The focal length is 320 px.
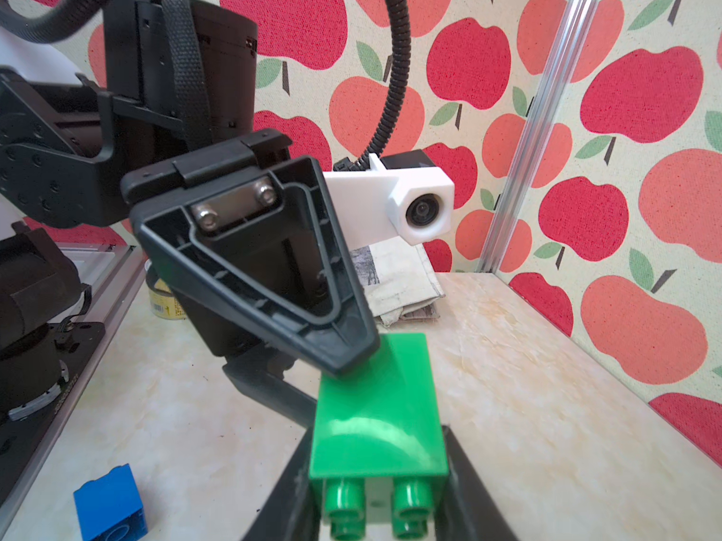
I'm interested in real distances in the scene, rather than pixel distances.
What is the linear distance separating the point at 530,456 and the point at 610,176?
47.5 cm

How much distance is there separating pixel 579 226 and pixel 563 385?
0.973 feet

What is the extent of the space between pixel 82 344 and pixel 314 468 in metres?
0.435

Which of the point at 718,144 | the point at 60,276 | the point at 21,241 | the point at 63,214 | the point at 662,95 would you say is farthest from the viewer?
the point at 662,95

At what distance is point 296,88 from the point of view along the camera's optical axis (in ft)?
1.813

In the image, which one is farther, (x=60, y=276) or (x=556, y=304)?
(x=556, y=304)

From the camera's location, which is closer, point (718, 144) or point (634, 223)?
point (718, 144)

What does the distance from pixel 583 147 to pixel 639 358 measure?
36.8 cm

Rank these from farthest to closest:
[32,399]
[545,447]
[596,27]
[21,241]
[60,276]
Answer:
[596,27]
[545,447]
[32,399]
[60,276]
[21,241]

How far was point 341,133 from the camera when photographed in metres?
0.601

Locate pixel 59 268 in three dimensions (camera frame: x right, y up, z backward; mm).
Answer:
(-253, 2, -280)

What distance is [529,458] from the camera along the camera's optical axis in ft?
1.156

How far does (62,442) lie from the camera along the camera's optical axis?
0.960 ft

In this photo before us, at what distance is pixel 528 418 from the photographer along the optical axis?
0.402m

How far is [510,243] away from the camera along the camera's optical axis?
0.760m

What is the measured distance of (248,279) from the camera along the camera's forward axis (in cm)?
8.8

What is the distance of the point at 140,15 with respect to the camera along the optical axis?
0.135 m

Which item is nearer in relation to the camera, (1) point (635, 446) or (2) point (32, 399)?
(2) point (32, 399)

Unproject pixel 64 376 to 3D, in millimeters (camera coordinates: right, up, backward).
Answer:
(-292, -98, -329)

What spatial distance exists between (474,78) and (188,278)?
2.293 feet

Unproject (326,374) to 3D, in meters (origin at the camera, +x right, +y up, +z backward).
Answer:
(-0.008, -0.024, -0.079)

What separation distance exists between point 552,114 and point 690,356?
478mm

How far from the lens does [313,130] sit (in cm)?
58.8
